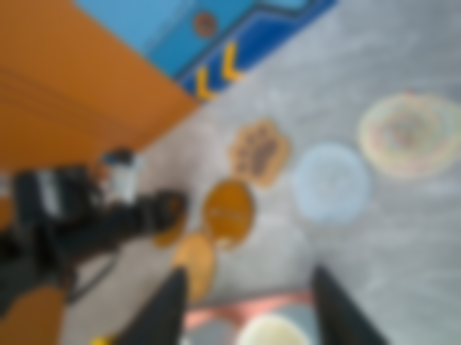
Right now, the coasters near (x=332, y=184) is 20 cm from the gripper tips.
